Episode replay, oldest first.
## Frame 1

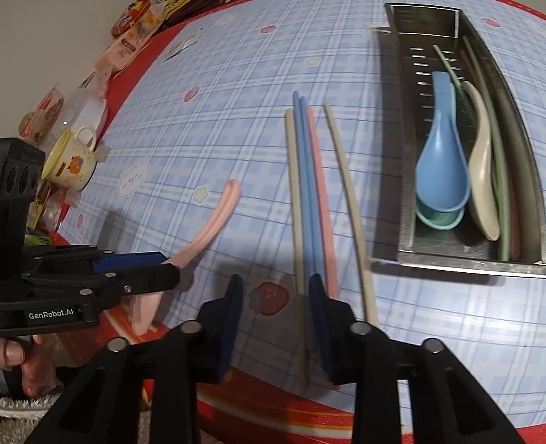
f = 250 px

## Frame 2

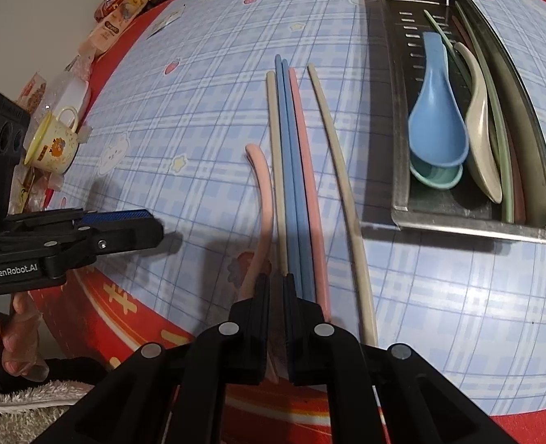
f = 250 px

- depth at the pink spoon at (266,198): 16cm
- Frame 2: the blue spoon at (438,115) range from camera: 11cm
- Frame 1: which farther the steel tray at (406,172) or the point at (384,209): the point at (384,209)
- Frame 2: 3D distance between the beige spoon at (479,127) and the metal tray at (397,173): 8cm
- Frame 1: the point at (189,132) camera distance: 27cm
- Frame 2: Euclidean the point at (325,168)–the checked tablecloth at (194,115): 14cm
